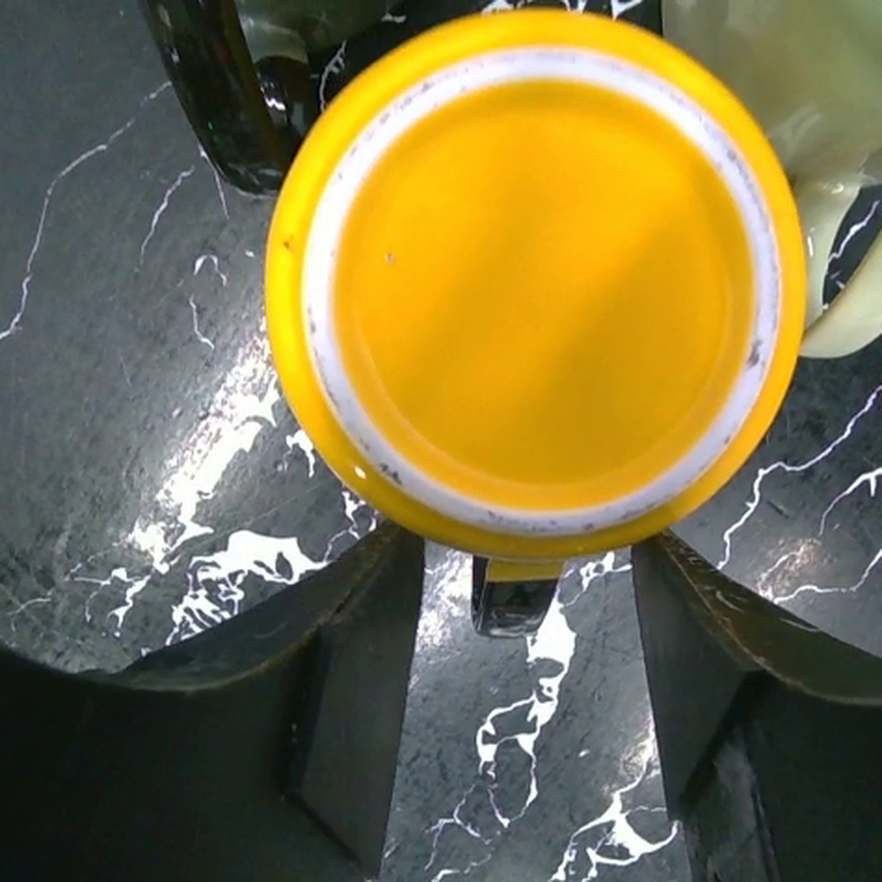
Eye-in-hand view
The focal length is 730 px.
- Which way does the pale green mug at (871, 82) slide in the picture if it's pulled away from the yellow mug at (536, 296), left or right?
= right
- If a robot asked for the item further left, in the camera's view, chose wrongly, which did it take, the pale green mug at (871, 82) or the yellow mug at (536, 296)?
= the pale green mug
